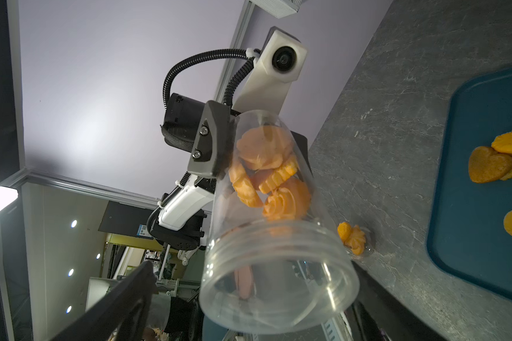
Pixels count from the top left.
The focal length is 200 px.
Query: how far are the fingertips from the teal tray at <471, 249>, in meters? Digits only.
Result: 0.389
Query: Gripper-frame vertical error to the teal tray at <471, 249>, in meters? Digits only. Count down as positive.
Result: 0.149
